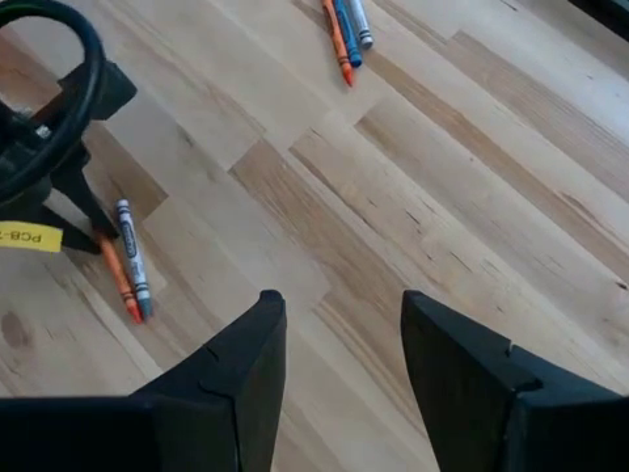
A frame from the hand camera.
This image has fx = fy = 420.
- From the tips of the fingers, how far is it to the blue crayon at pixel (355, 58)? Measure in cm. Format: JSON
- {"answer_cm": 26.4}
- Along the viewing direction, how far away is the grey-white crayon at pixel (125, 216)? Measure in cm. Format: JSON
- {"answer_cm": 31.7}
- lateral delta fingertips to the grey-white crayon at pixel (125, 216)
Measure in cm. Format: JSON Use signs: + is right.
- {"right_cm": -15.0}
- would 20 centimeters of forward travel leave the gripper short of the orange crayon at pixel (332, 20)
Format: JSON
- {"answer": true}
